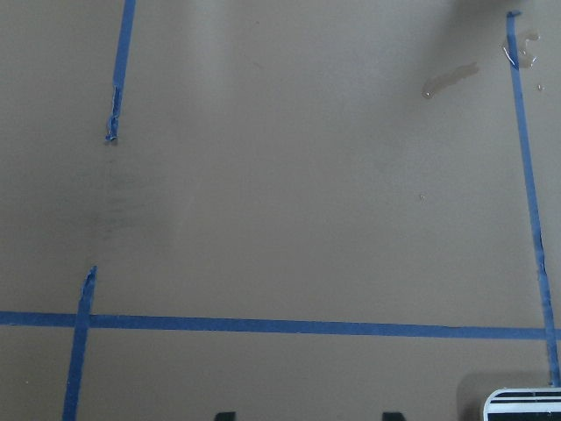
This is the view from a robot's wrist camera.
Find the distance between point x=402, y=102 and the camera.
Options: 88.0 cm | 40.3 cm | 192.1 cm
40.3 cm
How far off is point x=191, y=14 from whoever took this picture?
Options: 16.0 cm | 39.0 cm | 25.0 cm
39.0 cm
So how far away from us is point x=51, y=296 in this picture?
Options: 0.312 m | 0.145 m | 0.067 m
0.312 m
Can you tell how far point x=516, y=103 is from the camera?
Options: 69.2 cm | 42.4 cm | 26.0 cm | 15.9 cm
42.4 cm
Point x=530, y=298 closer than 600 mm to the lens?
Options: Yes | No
Yes
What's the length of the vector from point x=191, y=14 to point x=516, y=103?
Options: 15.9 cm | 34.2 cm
34.2 cm
